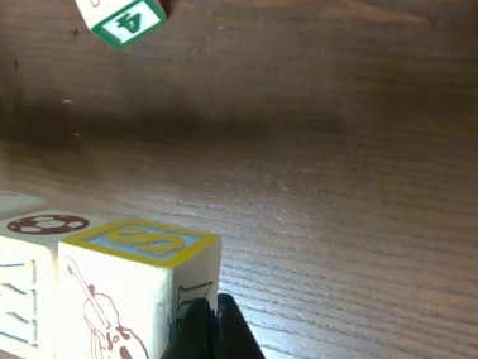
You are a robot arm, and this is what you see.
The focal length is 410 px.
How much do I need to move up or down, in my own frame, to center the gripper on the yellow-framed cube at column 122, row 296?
Up 0.6 in.

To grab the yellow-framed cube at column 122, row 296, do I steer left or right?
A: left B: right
A

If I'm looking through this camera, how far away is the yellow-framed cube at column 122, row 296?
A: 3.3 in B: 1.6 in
A

